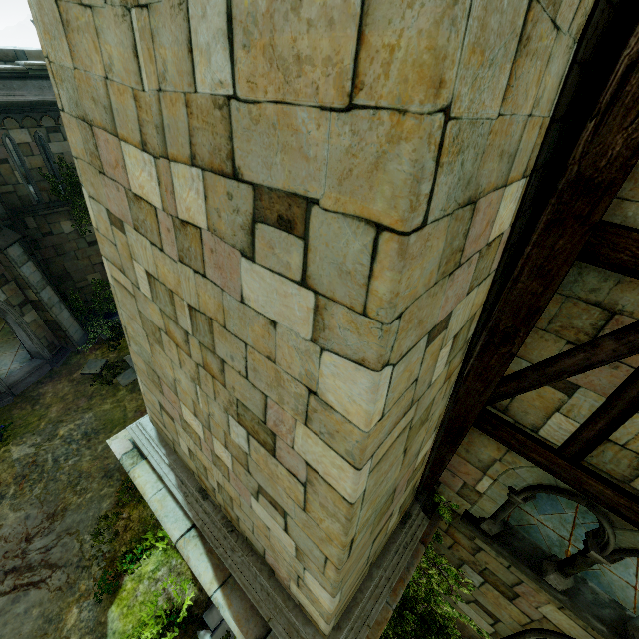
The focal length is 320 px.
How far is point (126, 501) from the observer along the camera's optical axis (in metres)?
9.56

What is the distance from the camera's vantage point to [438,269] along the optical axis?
5.16 ft

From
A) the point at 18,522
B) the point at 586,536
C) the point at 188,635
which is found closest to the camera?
the point at 586,536

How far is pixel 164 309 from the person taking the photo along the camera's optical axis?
311 centimetres

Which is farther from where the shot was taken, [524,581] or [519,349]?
[524,581]

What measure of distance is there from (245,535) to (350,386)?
4057mm

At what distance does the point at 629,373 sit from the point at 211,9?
3.93m

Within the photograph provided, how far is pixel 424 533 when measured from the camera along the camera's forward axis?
5.12 metres

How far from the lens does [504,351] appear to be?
328cm

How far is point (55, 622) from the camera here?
7.77 metres

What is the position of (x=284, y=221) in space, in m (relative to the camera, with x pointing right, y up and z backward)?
(-0.17, 0.48, -1.54)

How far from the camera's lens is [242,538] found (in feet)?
15.1

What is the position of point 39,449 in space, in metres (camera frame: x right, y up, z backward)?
(-9.81, -4.56, -11.19)

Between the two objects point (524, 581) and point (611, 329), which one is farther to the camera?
point (524, 581)

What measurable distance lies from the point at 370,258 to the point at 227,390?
2073mm

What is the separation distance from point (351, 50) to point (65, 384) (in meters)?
17.1

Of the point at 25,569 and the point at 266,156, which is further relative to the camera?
the point at 25,569

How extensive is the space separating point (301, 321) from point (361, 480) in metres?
1.14

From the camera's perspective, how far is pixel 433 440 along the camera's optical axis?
4.14 m

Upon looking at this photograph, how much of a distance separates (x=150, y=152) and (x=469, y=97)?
1.97 metres

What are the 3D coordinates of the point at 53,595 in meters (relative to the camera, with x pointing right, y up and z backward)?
(-6.82, -7.07, -8.19)

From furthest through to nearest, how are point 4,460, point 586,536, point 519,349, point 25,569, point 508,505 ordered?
point 4,460
point 25,569
point 508,505
point 586,536
point 519,349

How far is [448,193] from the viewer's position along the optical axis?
1294 millimetres
